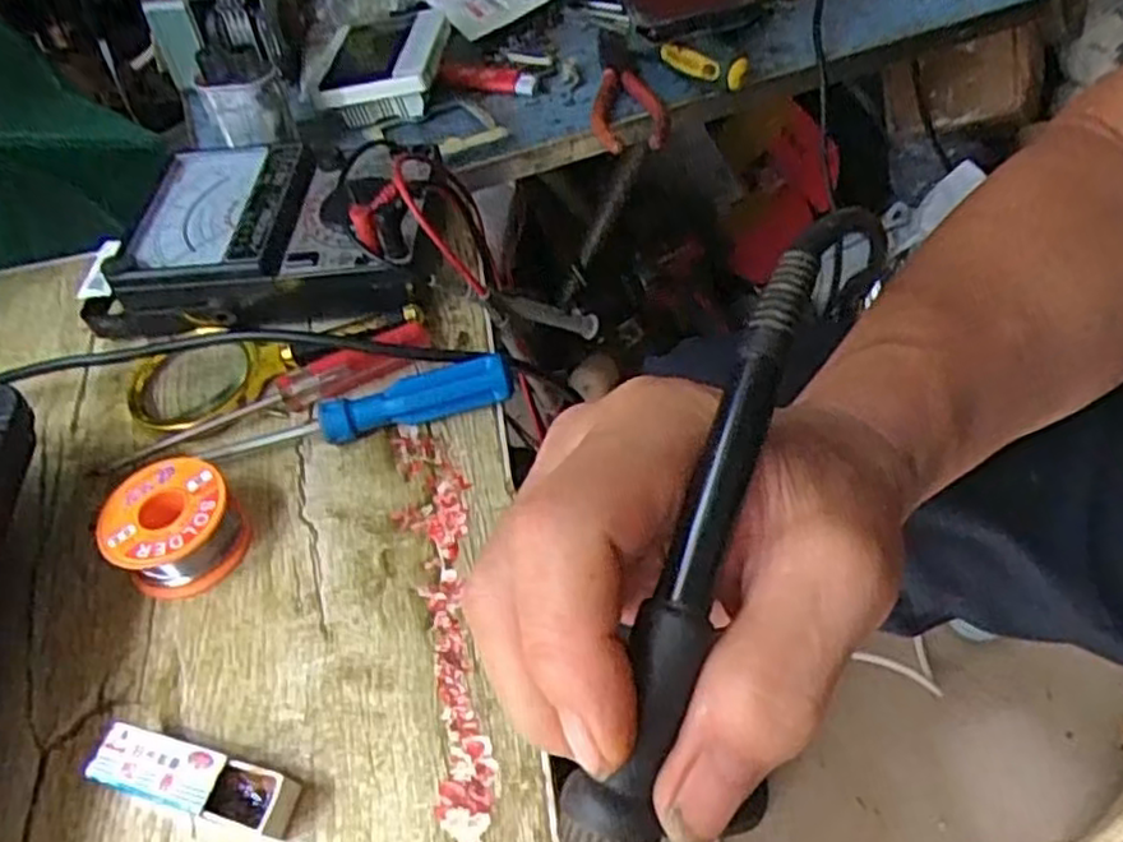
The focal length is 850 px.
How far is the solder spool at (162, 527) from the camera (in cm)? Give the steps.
Edges: (100, 556), (229, 489)
Real size across the view ≈ 6.3 cm
Apparent size = √((229 - 100)² + (556 - 489)²) = 145 px
Distance from the camera = focal length × real size / apparent size = 850 × 6.3 / 145 = 36.9 cm
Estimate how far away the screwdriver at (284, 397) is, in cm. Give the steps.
Edges: (102, 474), (429, 333)
Real size across the view ≈ 17.3 cm
Apparent size = √((429 - 102)² + (474 - 333)²) = 356 px
Distance from the camera = focal length × real size / apparent size = 850 × 17.3 / 356 = 41.3 cm
